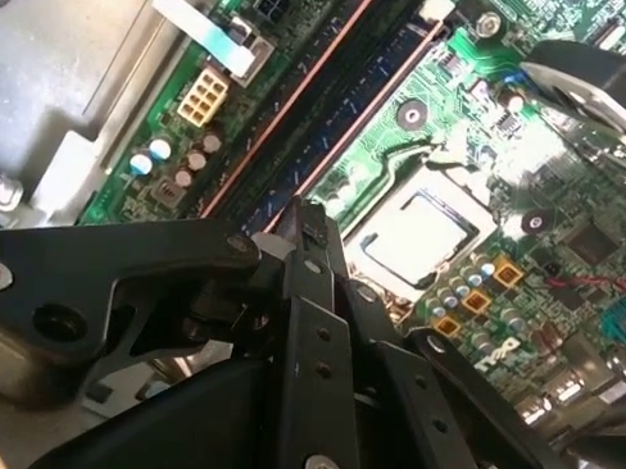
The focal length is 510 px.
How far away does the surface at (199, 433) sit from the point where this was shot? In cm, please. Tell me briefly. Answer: The distance from the camera to the surface at (199, 433) is 6.7 cm.
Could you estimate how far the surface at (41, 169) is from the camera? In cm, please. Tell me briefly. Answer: The distance from the camera to the surface at (41, 169) is 21.4 cm.
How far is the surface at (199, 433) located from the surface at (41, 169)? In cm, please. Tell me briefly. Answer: The estimated distance from the surface at (41, 169) to the surface at (199, 433) is 18.7 cm.
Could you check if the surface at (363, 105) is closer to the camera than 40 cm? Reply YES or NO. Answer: YES
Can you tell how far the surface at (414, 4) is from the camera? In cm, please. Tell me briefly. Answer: Along the camera's viewing axis, the surface at (414, 4) is 16.5 cm out.
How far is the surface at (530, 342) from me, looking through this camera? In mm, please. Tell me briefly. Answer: Measured from the camera, the surface at (530, 342) is 258 mm away.
